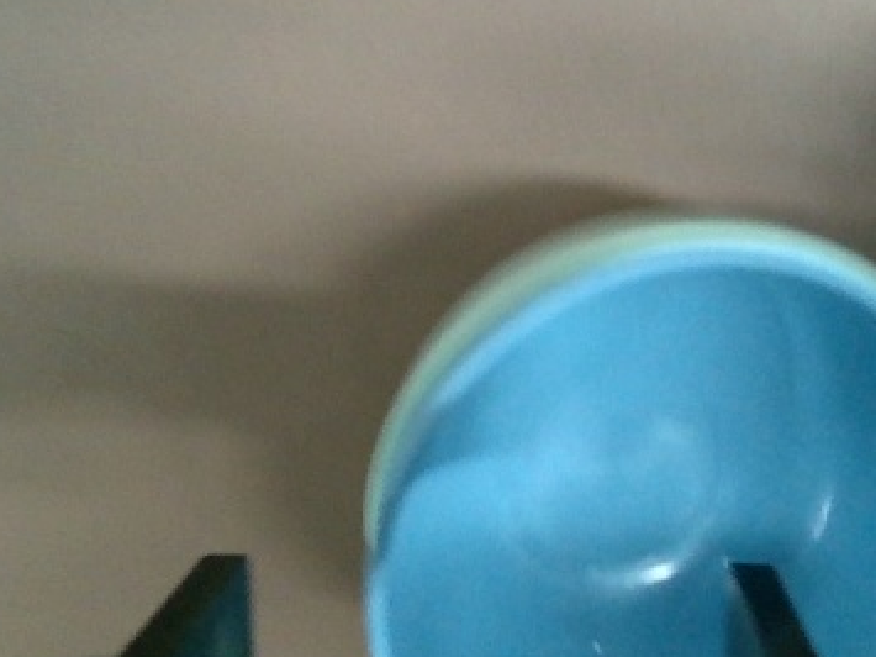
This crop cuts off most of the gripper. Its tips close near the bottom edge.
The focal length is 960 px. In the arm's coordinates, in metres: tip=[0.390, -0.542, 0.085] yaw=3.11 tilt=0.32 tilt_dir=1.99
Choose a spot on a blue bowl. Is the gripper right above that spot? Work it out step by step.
Blue bowl: at (665, 527)
Going straight down, the gripper lands at: (466, 460)
Gap right in the image ~ 0.048 m
Gap up in the image ~ -0.029 m
Image right, in the arm's axes = (cos(yaw), sin(yaw)) = (cos(3.11), sin(3.11)) = (-1.000, 0.032)
Image up, in the arm's axes = (-sin(yaw), cos(yaw)) = (-0.032, -1.000)
Move = gap right * image right + gap up * image up = 0.048 * (-1.000, 0.032) + (-0.029) * (-0.032, -1.000) = (-0.047, 0.031) m
New position = tip + move = (0.390, -0.542) + (-0.047, 0.031) = (0.343, -0.511) m
Distance to move = sqrt((-0.047)**2 + 0.031**2) = 0.056 m
Lined up (within 0.02 m)? 0.056 >= 0.02, so no
